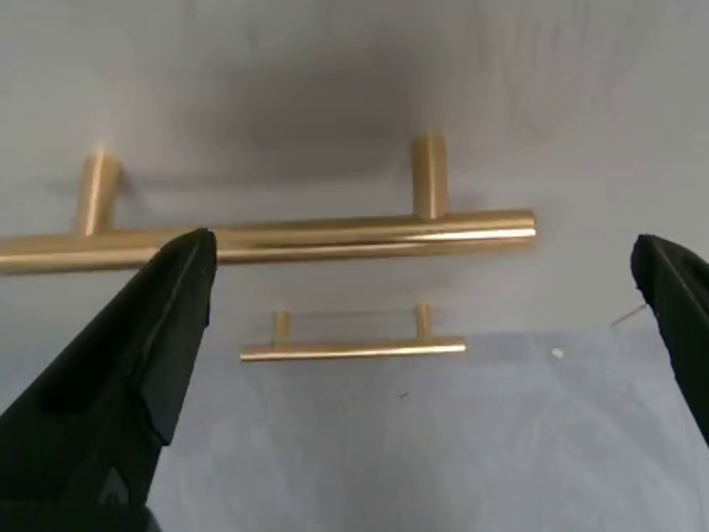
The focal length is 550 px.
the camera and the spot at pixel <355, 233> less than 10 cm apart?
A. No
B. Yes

A

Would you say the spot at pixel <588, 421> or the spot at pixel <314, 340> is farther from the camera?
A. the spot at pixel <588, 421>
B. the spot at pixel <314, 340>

A

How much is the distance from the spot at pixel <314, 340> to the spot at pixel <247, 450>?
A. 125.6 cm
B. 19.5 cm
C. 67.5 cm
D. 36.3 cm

B

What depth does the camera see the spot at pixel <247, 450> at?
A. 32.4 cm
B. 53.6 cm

B

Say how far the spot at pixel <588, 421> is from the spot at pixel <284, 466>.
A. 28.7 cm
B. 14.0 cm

A

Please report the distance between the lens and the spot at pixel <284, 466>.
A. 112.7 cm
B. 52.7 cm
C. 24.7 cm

B

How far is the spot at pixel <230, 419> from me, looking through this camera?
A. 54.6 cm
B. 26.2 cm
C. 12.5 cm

A

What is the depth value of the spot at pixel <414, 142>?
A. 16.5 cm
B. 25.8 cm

A

